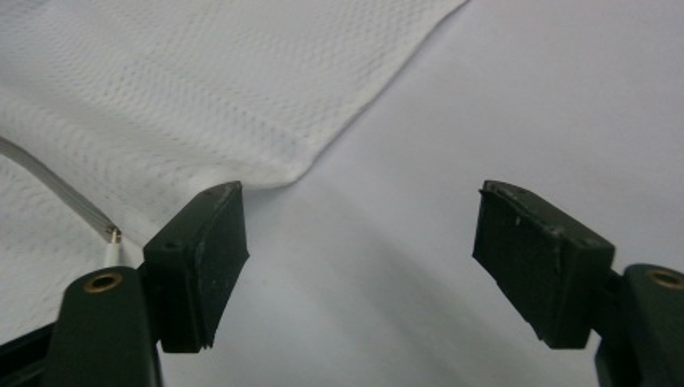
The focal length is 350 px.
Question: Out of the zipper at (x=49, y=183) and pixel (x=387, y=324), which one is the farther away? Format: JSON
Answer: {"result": "zipper at (x=49, y=183)"}

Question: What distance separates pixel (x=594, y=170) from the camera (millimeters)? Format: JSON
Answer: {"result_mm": 160}

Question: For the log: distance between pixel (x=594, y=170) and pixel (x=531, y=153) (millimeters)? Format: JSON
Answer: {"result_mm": 27}

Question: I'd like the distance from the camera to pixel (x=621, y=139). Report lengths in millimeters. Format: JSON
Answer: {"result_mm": 166}

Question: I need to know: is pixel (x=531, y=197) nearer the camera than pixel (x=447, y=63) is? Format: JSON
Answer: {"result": true}

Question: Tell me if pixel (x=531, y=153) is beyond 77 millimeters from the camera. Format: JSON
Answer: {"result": true}

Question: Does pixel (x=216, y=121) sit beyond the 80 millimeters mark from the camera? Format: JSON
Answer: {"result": true}

